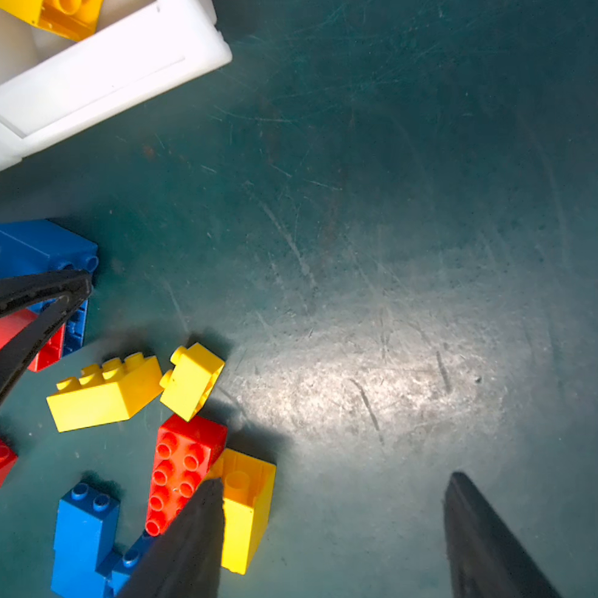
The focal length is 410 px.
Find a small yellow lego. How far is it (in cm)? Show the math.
Position in the image: (106, 396)
Opposite edges: (98, 365), (112, 422)
Size in pixels = √((112 − 98)² + (422 − 365)²) = 59 px
Actual size ≈ 3.0 cm
Depth = focal length × actual size ÷ size in pixels = 410 × 3.0 ÷ 59 = 20.8 cm
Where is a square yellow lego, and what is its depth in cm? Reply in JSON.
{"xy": [247, 474], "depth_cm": 22.1}
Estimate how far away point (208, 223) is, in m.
0.212
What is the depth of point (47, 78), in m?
0.168
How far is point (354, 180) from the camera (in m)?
0.191
